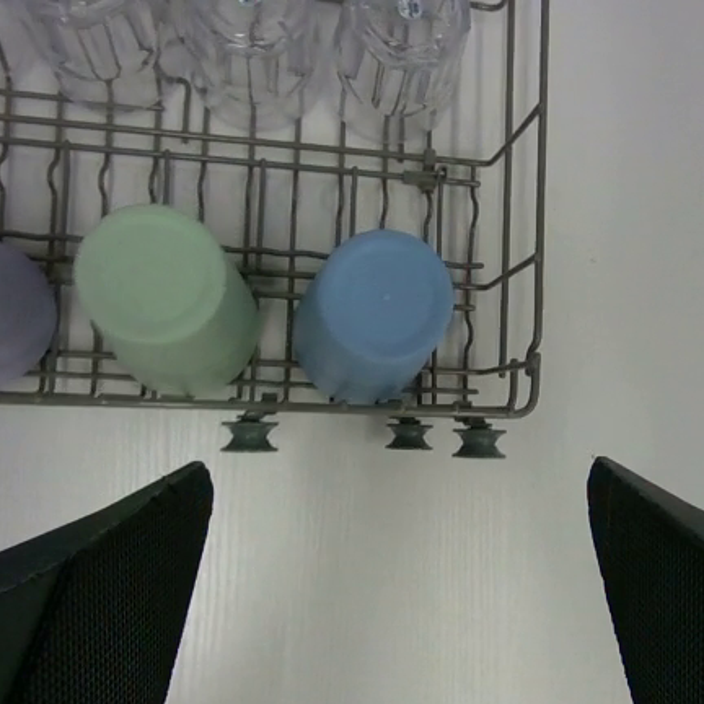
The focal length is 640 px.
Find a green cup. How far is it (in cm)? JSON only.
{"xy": [165, 297], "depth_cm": 26.2}
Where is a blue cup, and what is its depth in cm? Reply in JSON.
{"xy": [375, 313], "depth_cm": 27.7}
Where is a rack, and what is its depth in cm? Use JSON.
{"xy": [23, 163], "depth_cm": 38.3}
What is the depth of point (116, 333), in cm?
25.9
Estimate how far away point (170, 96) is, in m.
0.401
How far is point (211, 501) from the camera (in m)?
0.148
